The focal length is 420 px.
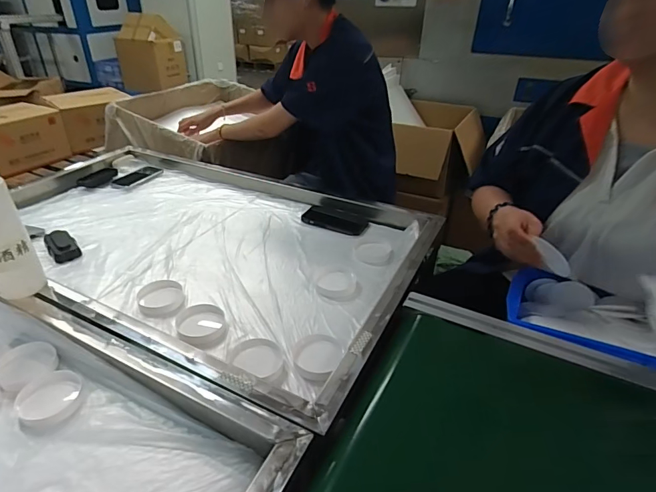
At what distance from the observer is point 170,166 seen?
1240mm

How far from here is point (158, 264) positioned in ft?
2.68

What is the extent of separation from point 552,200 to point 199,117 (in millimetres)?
1179

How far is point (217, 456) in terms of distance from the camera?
48.4 centimetres

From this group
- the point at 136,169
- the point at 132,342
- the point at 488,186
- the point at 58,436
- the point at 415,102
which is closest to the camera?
the point at 58,436

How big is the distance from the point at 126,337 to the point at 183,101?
1.27m

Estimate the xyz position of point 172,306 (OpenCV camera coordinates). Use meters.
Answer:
(-0.274, 0.106, 0.714)

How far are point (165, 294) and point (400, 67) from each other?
2.15m

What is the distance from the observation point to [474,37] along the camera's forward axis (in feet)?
7.30

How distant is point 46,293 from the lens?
2.246 feet

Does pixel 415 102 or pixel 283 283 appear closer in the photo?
pixel 283 283

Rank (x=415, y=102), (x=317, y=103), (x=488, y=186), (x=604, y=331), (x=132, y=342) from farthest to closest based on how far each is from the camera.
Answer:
1. (x=415, y=102)
2. (x=317, y=103)
3. (x=488, y=186)
4. (x=604, y=331)
5. (x=132, y=342)

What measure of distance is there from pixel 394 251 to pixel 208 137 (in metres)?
0.89

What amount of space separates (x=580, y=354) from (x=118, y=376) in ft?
2.15

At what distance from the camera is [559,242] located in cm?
76.1

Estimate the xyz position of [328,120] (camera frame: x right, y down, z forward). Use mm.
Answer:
(-3, -335, 1119)

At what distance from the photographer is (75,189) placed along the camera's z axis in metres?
1.10

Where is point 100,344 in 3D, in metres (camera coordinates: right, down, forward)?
(-0.331, 0.143, 0.585)

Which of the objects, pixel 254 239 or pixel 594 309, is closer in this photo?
pixel 594 309

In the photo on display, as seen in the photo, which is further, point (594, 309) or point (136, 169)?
point (136, 169)

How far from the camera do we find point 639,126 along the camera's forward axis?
0.66 m

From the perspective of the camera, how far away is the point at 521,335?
2.162 ft

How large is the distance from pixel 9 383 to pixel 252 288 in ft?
1.26
